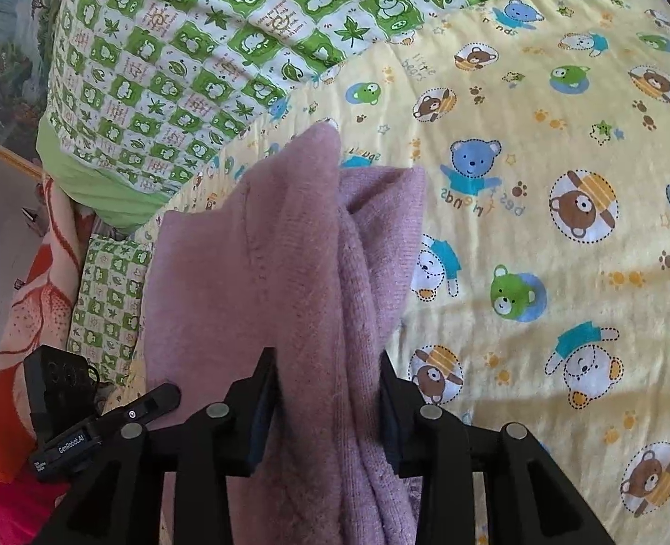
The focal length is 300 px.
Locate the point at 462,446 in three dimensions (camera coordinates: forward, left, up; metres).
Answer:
(0.061, -0.033, -0.044)

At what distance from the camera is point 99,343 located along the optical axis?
0.472 meters

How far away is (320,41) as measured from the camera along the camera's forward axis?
196 millimetres

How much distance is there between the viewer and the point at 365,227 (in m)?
0.139

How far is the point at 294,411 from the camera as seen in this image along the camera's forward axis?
92mm

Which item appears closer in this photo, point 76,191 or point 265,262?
point 265,262

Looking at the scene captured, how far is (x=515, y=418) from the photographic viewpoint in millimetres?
94

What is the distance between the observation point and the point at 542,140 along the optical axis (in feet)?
0.319

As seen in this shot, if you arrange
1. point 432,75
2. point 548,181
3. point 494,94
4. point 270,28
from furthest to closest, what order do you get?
point 270,28
point 432,75
point 494,94
point 548,181

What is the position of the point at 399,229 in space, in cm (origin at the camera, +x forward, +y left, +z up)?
(13.4, -3.0, 2.0)

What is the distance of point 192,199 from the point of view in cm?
37.5

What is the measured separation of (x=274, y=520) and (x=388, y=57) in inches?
10.93

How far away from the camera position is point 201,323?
180 mm

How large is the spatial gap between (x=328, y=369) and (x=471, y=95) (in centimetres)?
15.7

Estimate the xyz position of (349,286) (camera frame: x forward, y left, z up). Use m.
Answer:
(0.102, -0.005, -0.005)

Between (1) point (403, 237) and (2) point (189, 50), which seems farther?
(2) point (189, 50)

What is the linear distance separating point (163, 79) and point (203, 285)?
0.799 feet

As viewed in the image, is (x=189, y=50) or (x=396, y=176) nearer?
(x=396, y=176)

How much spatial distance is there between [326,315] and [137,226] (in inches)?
25.71

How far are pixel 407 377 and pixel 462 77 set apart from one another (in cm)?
17.4

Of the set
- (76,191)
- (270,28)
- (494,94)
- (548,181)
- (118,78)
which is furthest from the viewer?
(76,191)

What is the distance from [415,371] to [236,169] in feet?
0.870

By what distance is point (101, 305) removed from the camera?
48.1 cm
